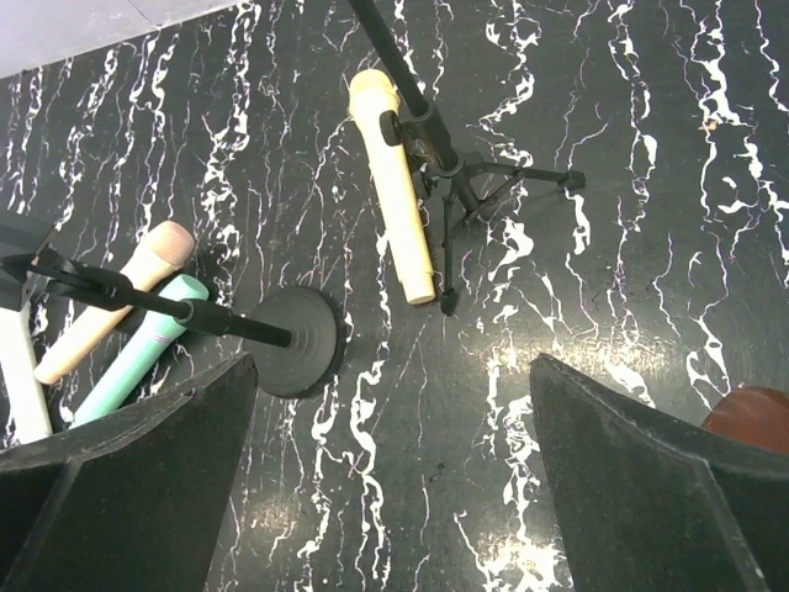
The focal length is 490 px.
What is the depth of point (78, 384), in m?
0.573
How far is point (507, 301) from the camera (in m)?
0.410
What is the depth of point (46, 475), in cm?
6.0
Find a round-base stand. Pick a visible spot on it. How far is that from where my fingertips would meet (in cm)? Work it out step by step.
Where the fingertips would meet: at (390, 365), depth ~ 14.9 cm
Round-base stand: at (294, 370), depth ~ 44.9 cm
Ahead = object depth - fingertip depth = 44.9 - 14.9 = 30.0 cm
Right of the fingertips ~ -9.2 cm
Down from the fingertips ~ 4.5 cm
Distance = sqrt(ahead**2 + right**2 + down**2) = sqrt(30.0**2 + (-9.2)**2 + 4.5**2) = 31.7 cm
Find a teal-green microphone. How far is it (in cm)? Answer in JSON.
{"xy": [160, 329], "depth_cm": 49.8}
